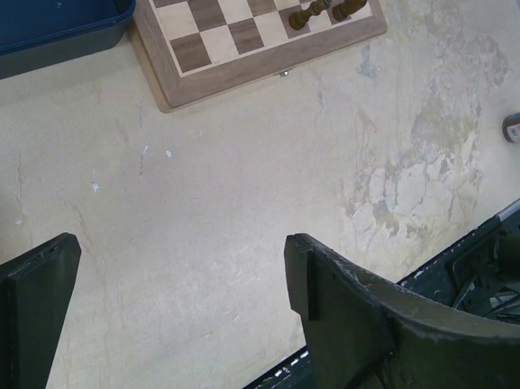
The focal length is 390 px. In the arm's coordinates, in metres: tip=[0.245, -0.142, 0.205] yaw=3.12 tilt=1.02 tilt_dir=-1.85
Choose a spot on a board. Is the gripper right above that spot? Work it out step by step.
Board: at (215, 38)
Spot straight below the gripper: (107, 235)
Error right in the image ~ 0.084 m
Error up in the image ~ 0.178 m
Image right, in the arm's axes = (cos(yaw), sin(yaw)) = (cos(3.12), sin(3.12)) = (-1.000, 0.022)
Image up, in the arm's axes = (-sin(yaw), cos(yaw)) = (-0.022, -1.000)
Move = error right * image right + error up * image up = 0.084 * (-1.000, 0.022) + 0.178 * (-0.022, -1.000) = (-0.088, -0.176) m
New position = tip + move = (0.245, -0.142) + (-0.088, -0.176) = (0.157, -0.318) m
Length of the move = sqrt((-0.088)**2 + (-0.176)**2) = 0.197 m
Lined up (within 0.02 m)? 0.197 >= 0.02, so no
